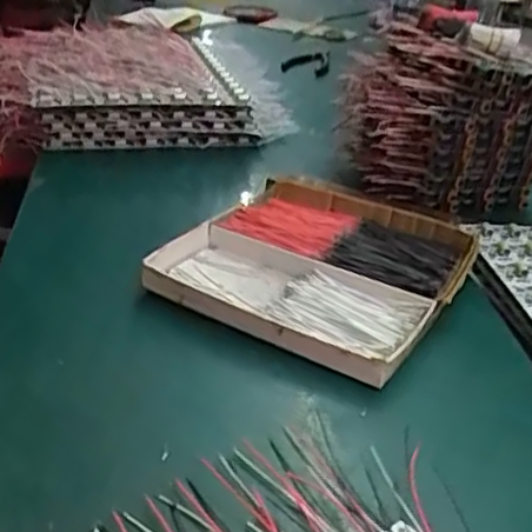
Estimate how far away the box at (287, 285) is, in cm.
54.7
